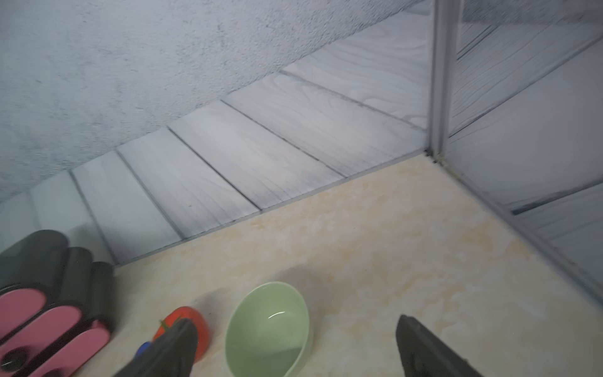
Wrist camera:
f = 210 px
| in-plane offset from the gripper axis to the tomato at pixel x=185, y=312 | Left 6.6 inches, then down 7.5 inches. |
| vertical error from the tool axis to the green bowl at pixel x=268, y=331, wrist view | Down 7.9 inches. |
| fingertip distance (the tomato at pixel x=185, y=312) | 11.6 inches. |
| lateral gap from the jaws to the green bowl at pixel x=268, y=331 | Left 1.7 inches. |
